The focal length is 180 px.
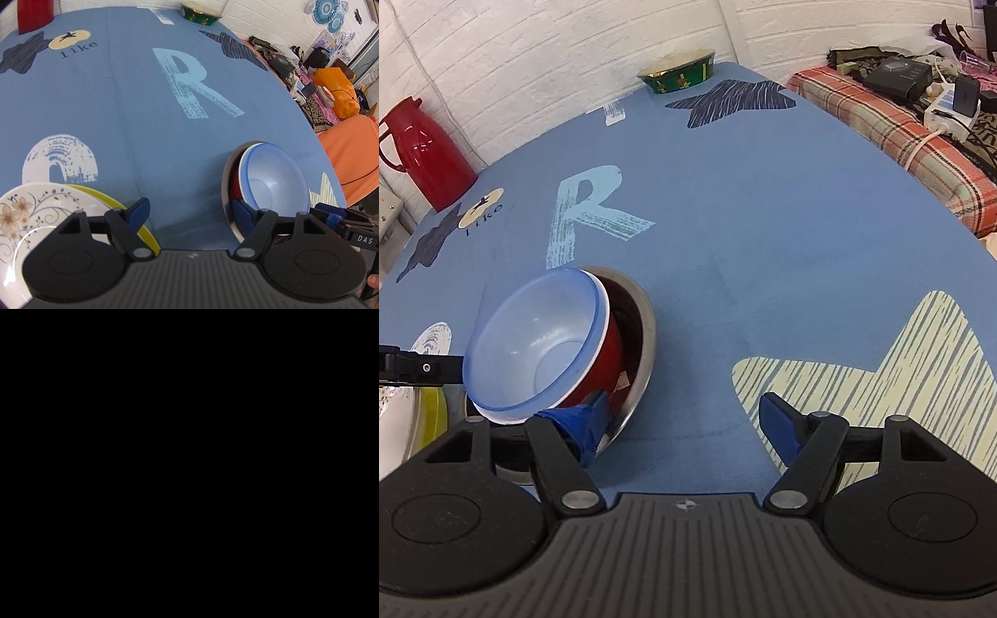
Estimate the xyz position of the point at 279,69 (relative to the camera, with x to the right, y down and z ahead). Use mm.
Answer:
(383, -402, 669)

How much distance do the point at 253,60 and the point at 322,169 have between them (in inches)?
14.51

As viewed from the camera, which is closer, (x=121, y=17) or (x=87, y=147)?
(x=87, y=147)

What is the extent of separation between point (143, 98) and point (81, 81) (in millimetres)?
110

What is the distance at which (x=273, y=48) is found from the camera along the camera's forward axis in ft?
2.702

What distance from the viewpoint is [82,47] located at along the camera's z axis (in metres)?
0.253

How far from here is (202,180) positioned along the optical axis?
0.693 feet

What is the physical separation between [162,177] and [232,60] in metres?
0.367

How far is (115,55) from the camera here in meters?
0.267

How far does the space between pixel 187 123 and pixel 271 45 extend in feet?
3.206

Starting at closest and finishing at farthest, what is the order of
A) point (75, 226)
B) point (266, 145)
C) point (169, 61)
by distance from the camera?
point (75, 226) < point (266, 145) < point (169, 61)

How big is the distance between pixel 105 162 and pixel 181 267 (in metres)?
0.162

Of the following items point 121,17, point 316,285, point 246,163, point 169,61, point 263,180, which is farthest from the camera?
point 121,17

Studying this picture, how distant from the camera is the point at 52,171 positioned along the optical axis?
149 millimetres

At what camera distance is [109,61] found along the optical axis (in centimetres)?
25.3

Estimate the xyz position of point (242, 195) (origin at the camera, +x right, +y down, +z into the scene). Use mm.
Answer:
(42, 33, 154)

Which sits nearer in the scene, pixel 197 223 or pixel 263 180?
pixel 197 223

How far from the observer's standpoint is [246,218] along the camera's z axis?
0.113 metres

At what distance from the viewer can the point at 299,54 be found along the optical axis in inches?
35.45

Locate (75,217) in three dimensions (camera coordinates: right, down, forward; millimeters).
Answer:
(-66, 32, 77)

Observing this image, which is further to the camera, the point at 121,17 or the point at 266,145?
the point at 121,17

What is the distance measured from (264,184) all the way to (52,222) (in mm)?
246

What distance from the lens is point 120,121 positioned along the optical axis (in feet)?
0.685
